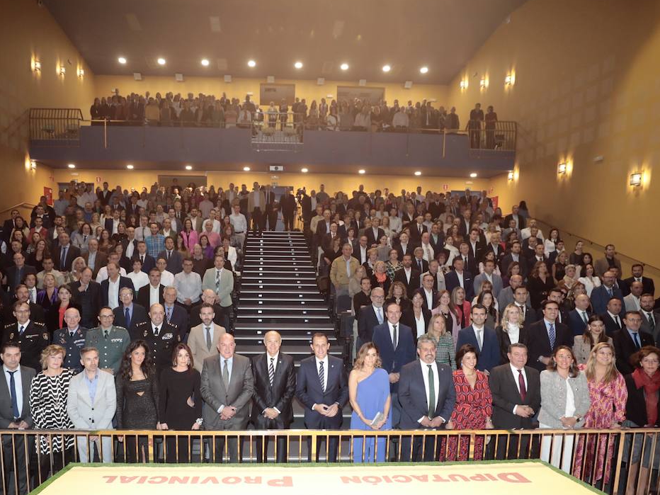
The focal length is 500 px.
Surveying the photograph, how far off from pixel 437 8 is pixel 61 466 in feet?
54.9

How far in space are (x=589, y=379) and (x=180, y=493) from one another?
3764 mm

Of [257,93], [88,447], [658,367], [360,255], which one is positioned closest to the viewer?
[88,447]

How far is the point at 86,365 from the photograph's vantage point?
13.9ft

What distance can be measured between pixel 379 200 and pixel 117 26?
1167 centimetres

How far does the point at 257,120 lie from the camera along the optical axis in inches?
683

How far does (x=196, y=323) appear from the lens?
713 centimetres

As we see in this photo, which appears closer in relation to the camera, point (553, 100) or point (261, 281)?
point (261, 281)

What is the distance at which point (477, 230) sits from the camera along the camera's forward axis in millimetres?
10321

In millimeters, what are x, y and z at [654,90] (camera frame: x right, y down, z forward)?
(6762, -3269, 10864)

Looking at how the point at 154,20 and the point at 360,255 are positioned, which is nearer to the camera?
the point at 360,255

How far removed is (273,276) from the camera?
11.2 meters

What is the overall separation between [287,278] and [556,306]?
6.06 meters

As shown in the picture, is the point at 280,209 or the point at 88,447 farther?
the point at 280,209

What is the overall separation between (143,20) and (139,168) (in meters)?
5.50

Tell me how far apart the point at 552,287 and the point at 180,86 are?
19666 mm

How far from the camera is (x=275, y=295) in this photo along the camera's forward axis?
10274 millimetres

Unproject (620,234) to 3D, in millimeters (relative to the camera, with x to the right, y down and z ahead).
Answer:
(6580, -286, 11717)

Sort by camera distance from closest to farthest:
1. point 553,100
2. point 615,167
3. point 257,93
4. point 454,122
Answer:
1. point 615,167
2. point 553,100
3. point 454,122
4. point 257,93

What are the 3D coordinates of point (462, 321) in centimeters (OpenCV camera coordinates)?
(186, 105, 712)

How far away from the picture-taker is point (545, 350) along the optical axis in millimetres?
6143

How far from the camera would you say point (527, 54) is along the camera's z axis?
1644 centimetres

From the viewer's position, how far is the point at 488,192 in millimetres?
20195
